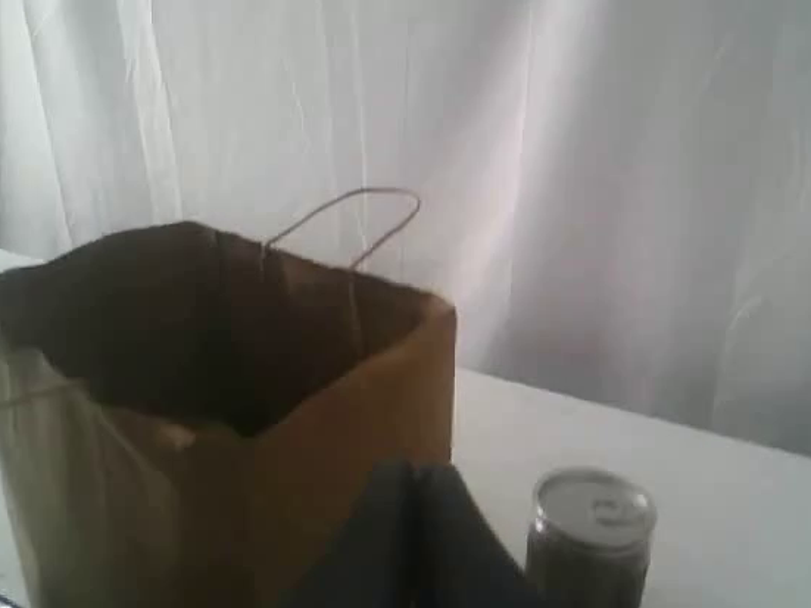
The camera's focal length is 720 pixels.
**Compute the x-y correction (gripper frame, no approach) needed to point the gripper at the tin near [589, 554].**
10.2 centimeters right / 20.0 centimeters down.

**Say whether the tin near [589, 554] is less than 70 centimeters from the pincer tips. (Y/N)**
Y.

